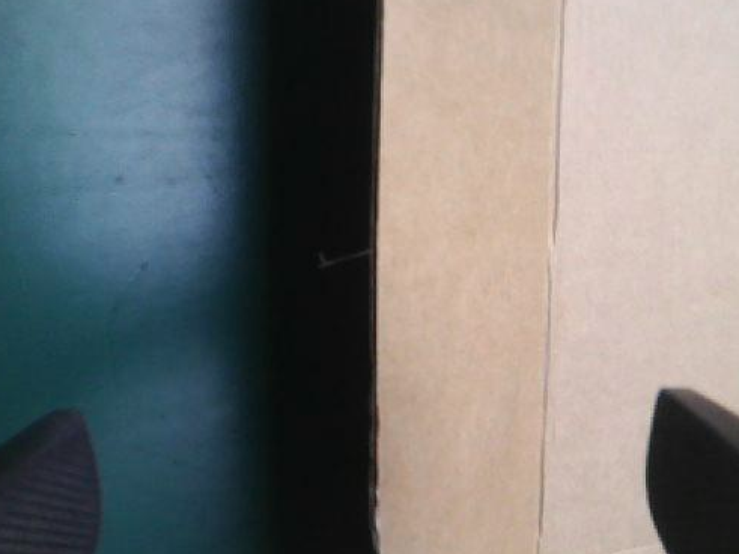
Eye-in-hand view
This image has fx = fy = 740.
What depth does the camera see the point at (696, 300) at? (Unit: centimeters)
25.7 centimeters
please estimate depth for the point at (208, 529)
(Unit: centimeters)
18.9 centimeters
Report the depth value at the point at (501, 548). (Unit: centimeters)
20.7 centimeters
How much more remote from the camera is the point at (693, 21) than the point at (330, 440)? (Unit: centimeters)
4.1 centimeters
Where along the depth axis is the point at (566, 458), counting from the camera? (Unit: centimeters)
23.9 centimeters
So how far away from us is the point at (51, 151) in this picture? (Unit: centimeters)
16.3 centimeters
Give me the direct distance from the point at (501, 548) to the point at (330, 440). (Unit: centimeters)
5.6 centimeters
